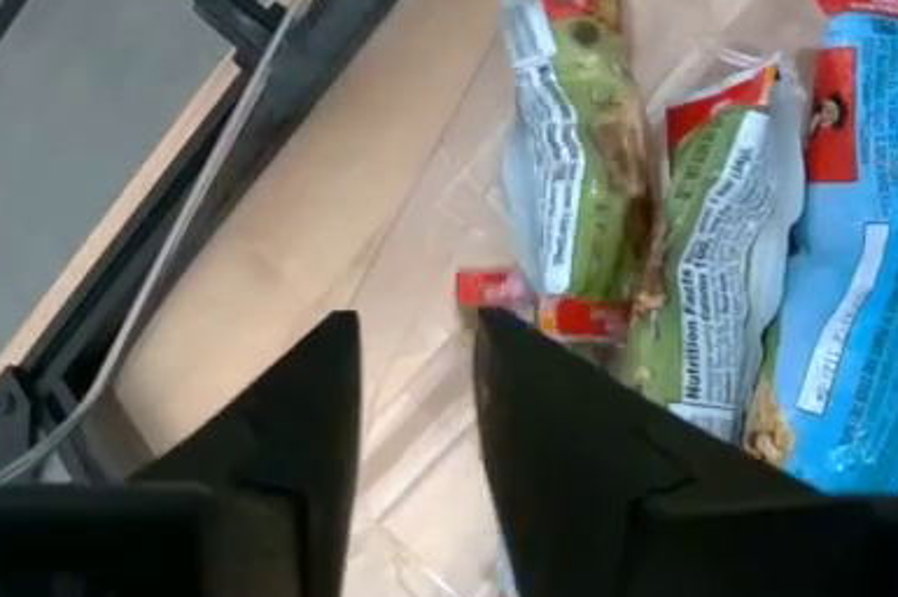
How far should the hand move laterally to line up with the blue bar? A rough figure will do.
Answer:
0.11 m right
Tell me the distance from the viewpoint to the blue bar. A rough figure will do.
Answer:
roughly 0.16 m
